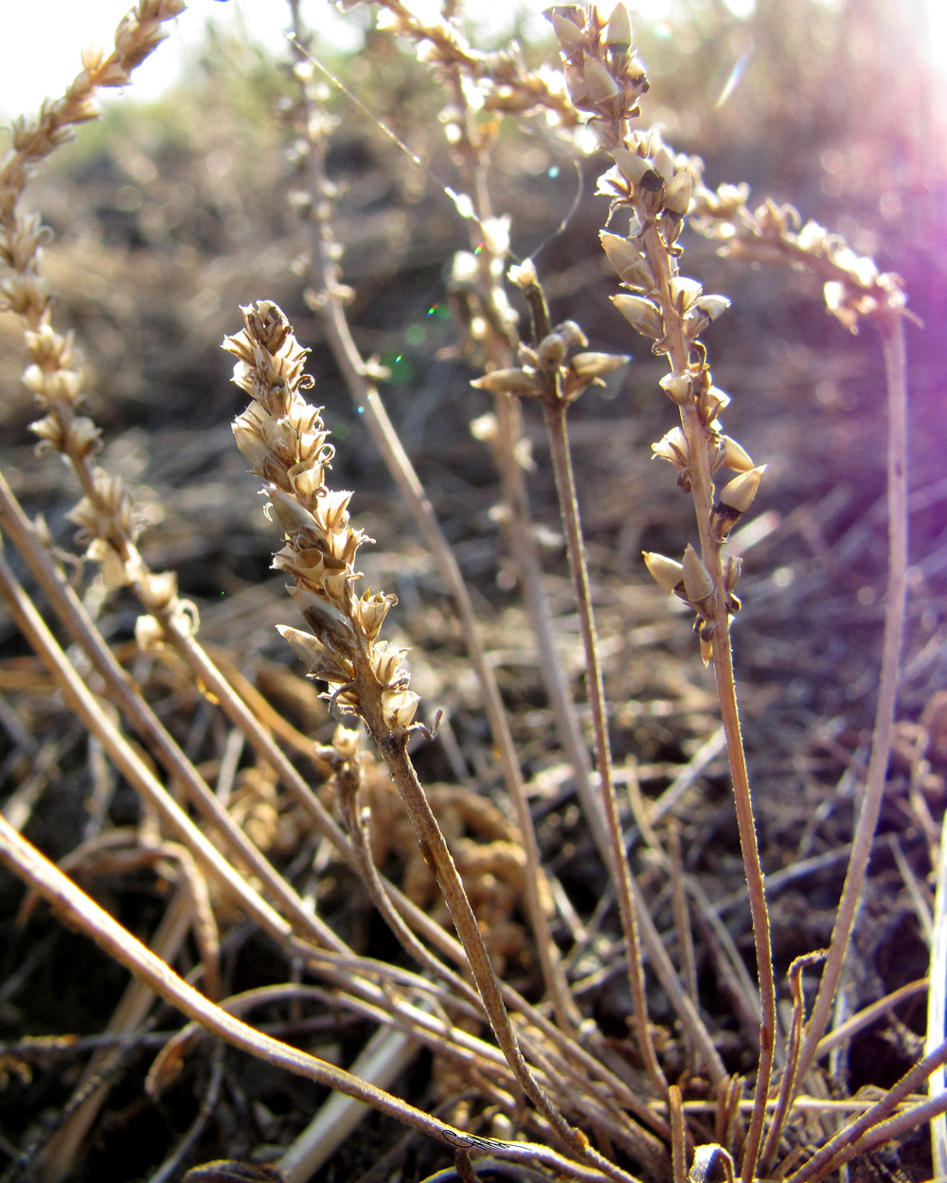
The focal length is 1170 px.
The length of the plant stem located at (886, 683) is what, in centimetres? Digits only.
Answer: 5.1
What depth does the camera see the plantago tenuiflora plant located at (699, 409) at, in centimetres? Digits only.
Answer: 5.5
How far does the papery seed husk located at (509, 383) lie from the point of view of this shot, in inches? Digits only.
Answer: 2.5
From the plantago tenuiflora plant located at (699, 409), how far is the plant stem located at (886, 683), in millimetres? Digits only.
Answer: 31
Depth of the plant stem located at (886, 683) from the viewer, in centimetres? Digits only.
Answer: 7.7
